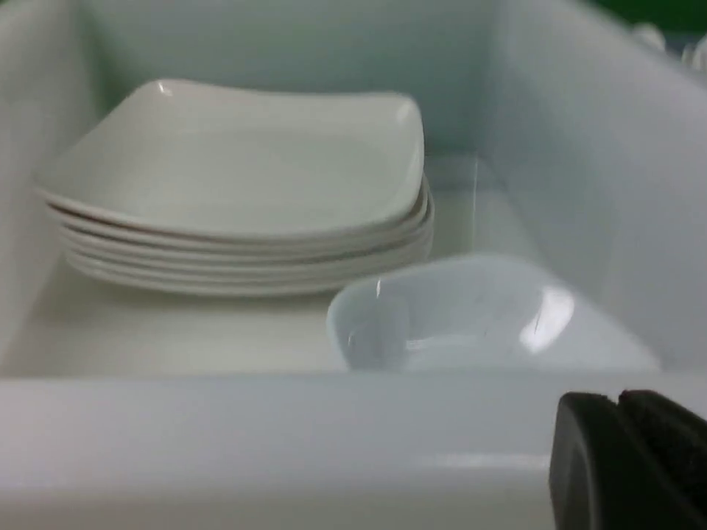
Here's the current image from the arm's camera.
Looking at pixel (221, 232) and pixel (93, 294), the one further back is pixel (93, 294).
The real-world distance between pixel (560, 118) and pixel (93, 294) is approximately 32.7 cm.
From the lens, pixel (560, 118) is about 45.8 cm away.
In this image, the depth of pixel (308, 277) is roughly 37.1 cm.
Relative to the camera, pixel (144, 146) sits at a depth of 48.7 cm.
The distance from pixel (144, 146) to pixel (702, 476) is 45.9 cm.
